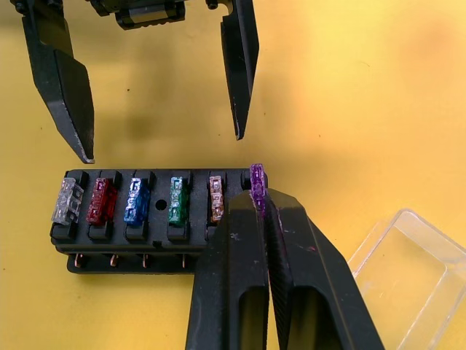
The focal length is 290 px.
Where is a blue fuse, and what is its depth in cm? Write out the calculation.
Pixel: (136, 209)
Endpoints: (133, 224), (142, 180)
Span in pixels = √((142 - 133)² + (224 - 180)²) = 45 px
Actual span ≈ 1.8 cm
Distance = focal length · actual span / span in pixels = 290 · 1.8 / 45 = 11.6 cm
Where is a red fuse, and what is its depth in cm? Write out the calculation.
Pixel: (99, 213)
Endpoints: (98, 225), (107, 179)
Span in pixels = √((107 - 98)² + (225 - 179)²) = 47 px
Actual span ≈ 1.9 cm
Distance = focal length · actual span / span in pixels = 290 · 1.9 / 47 = 11.7 cm
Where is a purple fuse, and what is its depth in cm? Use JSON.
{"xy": [258, 178], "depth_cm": 9.8}
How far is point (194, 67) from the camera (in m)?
0.181
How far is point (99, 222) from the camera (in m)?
0.111
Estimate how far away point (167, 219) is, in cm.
11.6
